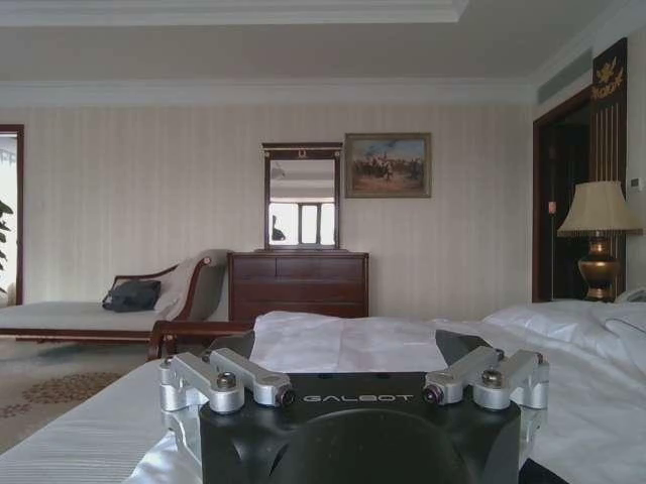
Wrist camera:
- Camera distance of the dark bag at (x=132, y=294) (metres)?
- approx. 3.19 m
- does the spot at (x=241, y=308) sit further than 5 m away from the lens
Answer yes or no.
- no
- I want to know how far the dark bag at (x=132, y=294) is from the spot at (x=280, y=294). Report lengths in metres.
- approx. 1.19 m
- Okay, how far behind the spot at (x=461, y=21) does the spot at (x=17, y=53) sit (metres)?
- approx. 0.44 m
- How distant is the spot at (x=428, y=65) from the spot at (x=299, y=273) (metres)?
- approx. 2.10 m
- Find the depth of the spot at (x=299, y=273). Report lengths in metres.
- approx. 3.25 m
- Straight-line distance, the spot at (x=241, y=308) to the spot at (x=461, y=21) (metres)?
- approx. 2.69 m
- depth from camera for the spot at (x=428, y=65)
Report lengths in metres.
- approx. 3.39 m
